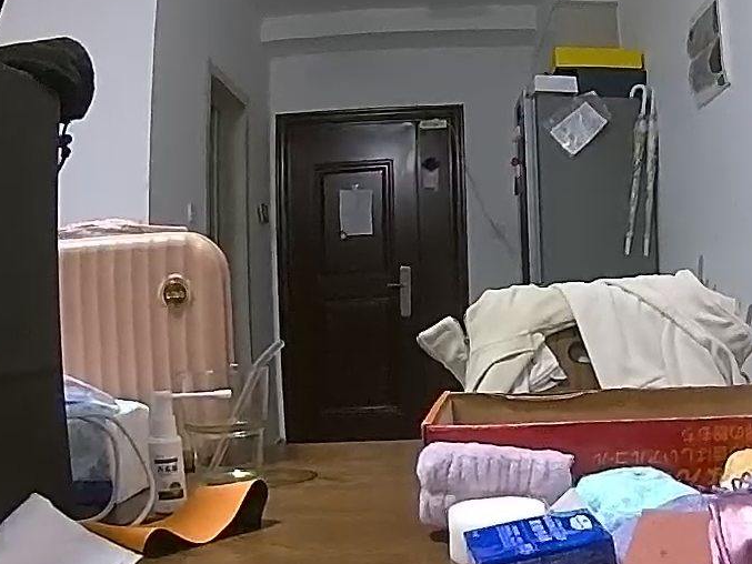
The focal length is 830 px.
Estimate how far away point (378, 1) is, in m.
4.44
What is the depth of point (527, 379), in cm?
147.0
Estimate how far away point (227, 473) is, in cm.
72.2
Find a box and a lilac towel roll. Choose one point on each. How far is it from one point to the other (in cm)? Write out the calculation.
Box: at (681, 431), depth ≈ 56.9 cm
Lilac towel roll: at (453, 471), depth ≈ 52.5 cm
Difference in the image plane ≈ 15.7 cm
Depth difference = 56.9 - 52.5 = 4.4 cm
Distance = √(difference in the image plane² + depth difference²) = √(15.7² + 4.4²) = 16.3 cm
